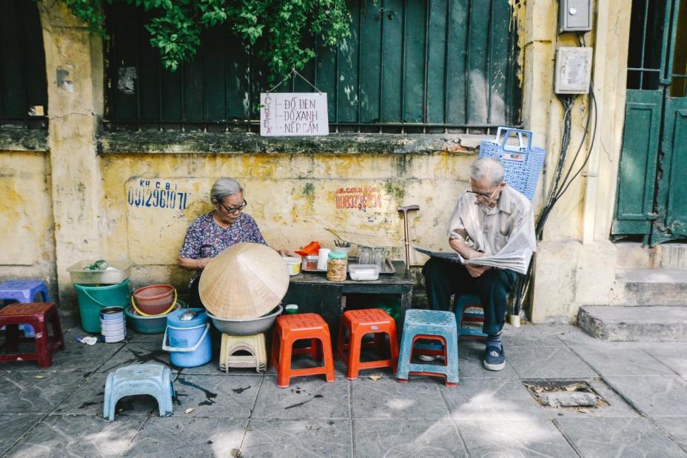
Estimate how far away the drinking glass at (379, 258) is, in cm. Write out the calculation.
Opposite edges: (379, 247), (380, 272)
Physical span: about 21.6 cm
Apparent span = sqrt((380 - 379)^2 + (272 - 247)^2) = 25 px
Focal length: about 510 px
Depth = focal length * physical span / apparent span = 510 * 21.6 / 25 = 440.6 cm
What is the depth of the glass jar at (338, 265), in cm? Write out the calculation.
Opposite edges: (338, 249), (336, 282)
Physical span: about 25.9 cm
Apparent span = sqrt((338 - 336)^2 + (282 - 249)^2) = 33 px
Depth = focal length * physical span / apparent span = 510 * 25.9 / 33 = 400.3 cm
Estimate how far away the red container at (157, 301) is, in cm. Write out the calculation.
Opposite edges: (132, 298), (175, 298)
Physical span: about 38.2 cm
Apparent span = 175 - 132 = 43 px
Depth = focal length * physical span / apparent span = 510 * 38.2 / 43 = 453.1 cm
